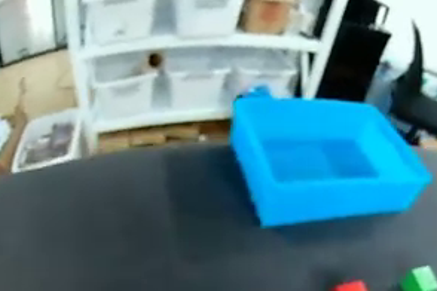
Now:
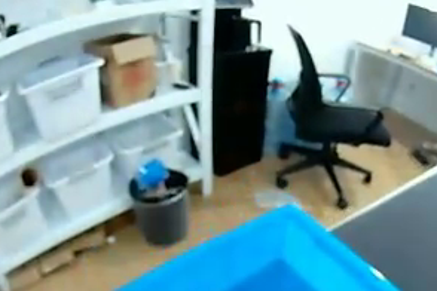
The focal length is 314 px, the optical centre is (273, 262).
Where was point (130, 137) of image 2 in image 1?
[246, 61]
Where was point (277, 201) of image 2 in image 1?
hidden
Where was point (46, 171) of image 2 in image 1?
[168, 62]
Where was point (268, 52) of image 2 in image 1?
[387, 35]
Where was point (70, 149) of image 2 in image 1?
[194, 53]
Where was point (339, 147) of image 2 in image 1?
[423, 135]
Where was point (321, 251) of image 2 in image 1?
[381, 135]
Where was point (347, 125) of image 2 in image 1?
[435, 118]
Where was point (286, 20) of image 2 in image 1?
[412, 14]
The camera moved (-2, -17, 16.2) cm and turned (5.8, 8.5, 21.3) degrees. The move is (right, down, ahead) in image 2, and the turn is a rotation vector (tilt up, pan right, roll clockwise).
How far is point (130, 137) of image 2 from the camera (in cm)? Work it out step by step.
Match in image 1: (246, 61)
Lens distortion: too large to triangulate
Depth ≈ 123.5 cm
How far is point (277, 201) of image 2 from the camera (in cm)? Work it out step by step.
Match in image 1: hidden, so can't triangulate
Depth ≈ 156.5 cm
